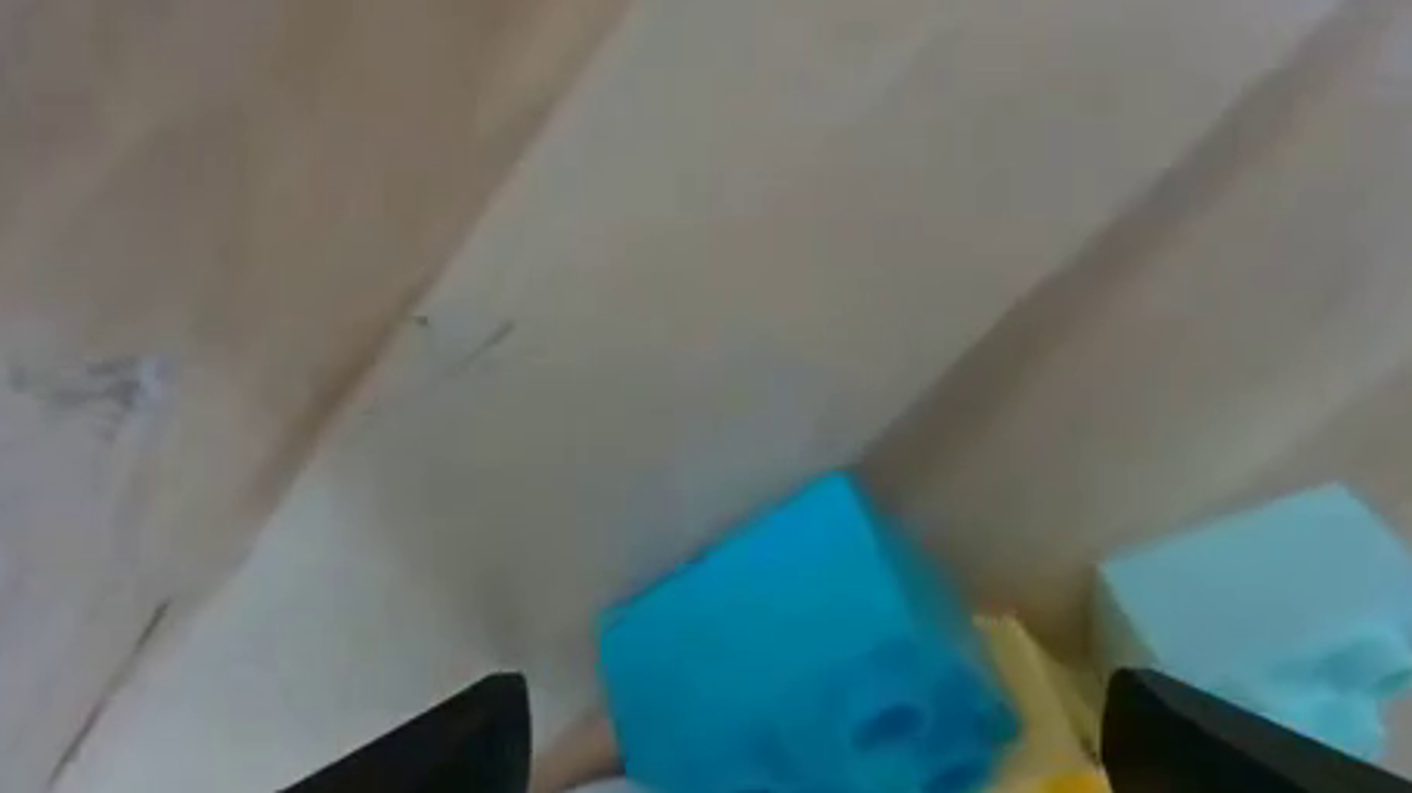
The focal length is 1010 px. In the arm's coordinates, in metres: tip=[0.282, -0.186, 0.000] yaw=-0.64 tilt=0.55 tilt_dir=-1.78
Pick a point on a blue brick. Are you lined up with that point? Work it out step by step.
Blue brick: at (800, 707)
Spot straight below the gripper: (826, 710)
Offset right in the picture ≈ -0.007 m
Offset up in the picture ≈ 0.017 m
Picture right, in the arm's axes = (cos(yaw), sin(yaw)) = (cos(-0.64), sin(-0.64)) = (0.802, -0.597)
Picture up, in the arm's axes = (-sin(yaw), cos(yaw)) = (0.597, 0.802)
Move = offset right * picture right + offset up * picture up = -0.007 * (0.802, -0.597) + 0.017 * (0.597, 0.802) = (0.005, 0.018) m
Target = tip + move = (0.282, -0.186) + (0.005, 0.018) = (0.287, -0.168) m
Length of the move = sqrt(0.005^2 + 0.018^2) = 0.019 m
Lined up (within 0.02 m)? 0.019 < 0.02, so yes
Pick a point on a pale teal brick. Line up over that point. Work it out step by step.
Pale teal brick: at (1274, 617)
Spot straight below the gripper: (826, 710)
Offset right in the picture ≈ 0.051 m
Offset up in the picture ≈ 0.005 m
Picture right, in the arm's axes = (cos(yaw), sin(yaw)) = (cos(-0.64), sin(-0.64)) = (0.802, -0.597)
Picture up, in the arm's axes = (-sin(yaw), cos(yaw)) = (0.597, 0.802)
Move = offset right * picture right + offset up * picture up = 0.051 * (0.802, -0.597) + 0.005 * (0.597, 0.802) = (0.044, -0.026) m
Target = tip + move = (0.282, -0.186) + (0.044, -0.026) = (0.326, -0.212) m
Length of the move = sqrt(0.044^2 + (-0.026)^2) = 0.051 m
Lined up before moving (within 0.02 m)? 0.051 >= 0.02, so no
